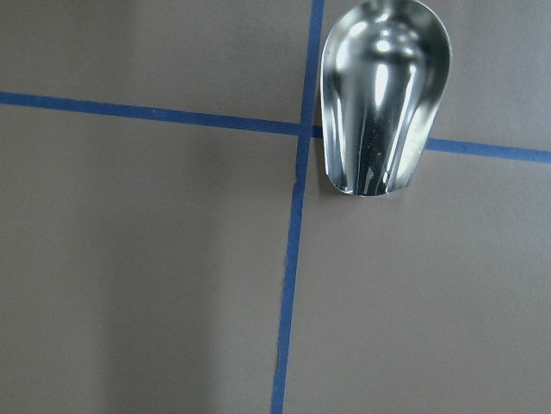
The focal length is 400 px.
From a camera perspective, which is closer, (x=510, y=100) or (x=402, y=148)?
(x=402, y=148)

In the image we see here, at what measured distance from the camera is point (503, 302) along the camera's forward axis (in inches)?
13.36

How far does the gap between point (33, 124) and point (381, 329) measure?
333 mm

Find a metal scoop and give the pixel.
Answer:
[382,94]

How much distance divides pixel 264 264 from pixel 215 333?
0.070 metres

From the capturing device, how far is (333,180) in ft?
1.049

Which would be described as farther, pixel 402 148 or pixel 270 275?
pixel 270 275

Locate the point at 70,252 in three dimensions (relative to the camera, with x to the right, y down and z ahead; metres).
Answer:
(-0.168, 0.038, 0.324)

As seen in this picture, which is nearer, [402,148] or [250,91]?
[402,148]

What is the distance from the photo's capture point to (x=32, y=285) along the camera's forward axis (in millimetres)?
323

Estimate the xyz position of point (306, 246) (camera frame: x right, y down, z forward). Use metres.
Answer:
(0.025, 0.034, 0.331)

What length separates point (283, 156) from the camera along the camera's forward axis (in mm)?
331

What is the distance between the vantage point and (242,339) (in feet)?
1.083

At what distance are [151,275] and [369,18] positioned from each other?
0.262 m

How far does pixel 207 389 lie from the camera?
32.9 centimetres

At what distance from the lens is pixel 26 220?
0.322m

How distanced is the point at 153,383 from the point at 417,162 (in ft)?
0.909

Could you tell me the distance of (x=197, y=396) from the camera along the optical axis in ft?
1.079
